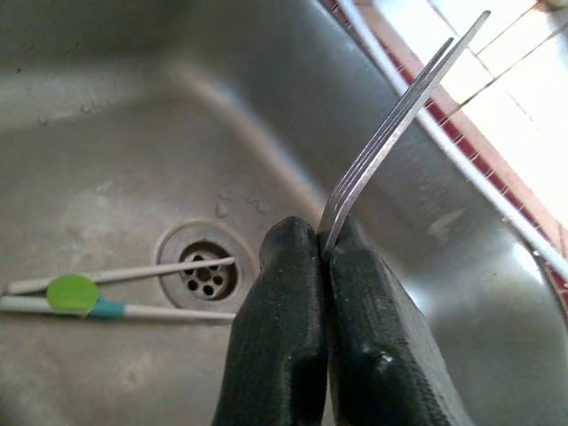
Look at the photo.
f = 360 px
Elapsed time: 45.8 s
Estimate how far from the lens the spot at pixel <513, 161> is. I need it in cm. Reply in plain English.
Answer:
35 centimeters from the camera.
What is the distance between the camera and the spot at pixel <161, 40> in cm? Reply in plain English.
Answer:
Approximately 31 centimeters.
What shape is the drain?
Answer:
Round
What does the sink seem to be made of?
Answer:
Metal, likely stainless steel
I want to know how far the spot at pixel <170, 385> is from the camera. I need it in cm. Reply in plain English.
Answer:
That's 24 centimeters.
Is the drain located at <207, 271> nearer the camera than the green joiner located at <75, 295>, or is it the reverse? Reply in plain English.
Answer:
The green joiner, by the look of it.
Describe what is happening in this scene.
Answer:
A dark gripper is holding a metal fork over a sink, with the tines pointing up and away. In the sink below, a pair of pale sticks joined by a green and teal piece lies partly across the drain. Light tiles with a reddish strip can be seen past the sink's edge.
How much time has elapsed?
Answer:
45.8 s
